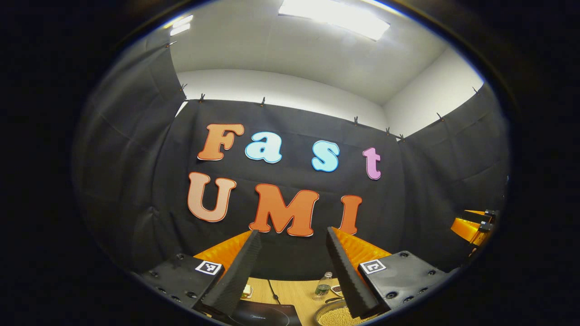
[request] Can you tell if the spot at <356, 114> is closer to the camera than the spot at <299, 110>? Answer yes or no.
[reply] No.
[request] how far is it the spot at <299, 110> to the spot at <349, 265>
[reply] Roughly 1201 mm in a straight line.
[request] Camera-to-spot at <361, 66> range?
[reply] That's 1757 mm.
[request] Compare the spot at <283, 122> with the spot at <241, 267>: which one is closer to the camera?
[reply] The spot at <241, 267> is closest.
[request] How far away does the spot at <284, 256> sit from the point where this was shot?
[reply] It's about 659 mm away.
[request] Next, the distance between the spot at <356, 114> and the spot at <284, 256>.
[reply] Around 2462 mm, point to point.
